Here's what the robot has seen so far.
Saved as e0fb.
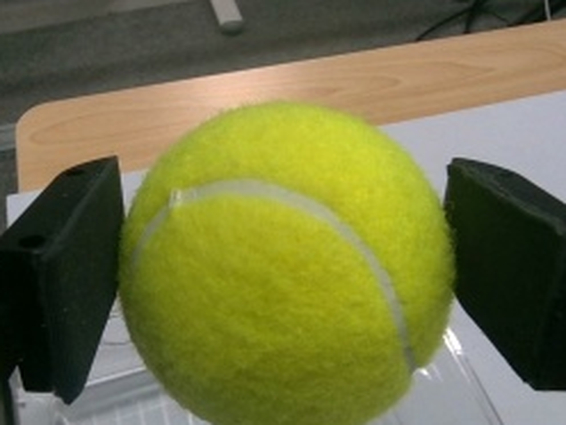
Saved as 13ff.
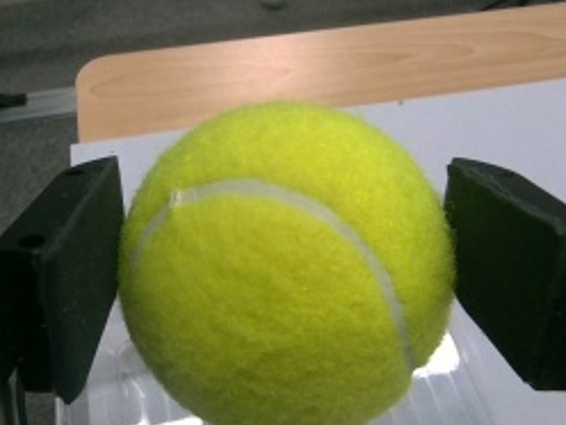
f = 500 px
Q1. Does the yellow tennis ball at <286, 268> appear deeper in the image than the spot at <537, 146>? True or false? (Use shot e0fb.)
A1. False

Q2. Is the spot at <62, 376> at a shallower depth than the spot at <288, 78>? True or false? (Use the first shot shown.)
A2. True

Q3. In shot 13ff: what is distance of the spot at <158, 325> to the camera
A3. 0.077 meters

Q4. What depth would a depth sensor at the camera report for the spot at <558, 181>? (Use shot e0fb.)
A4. 0.330 meters

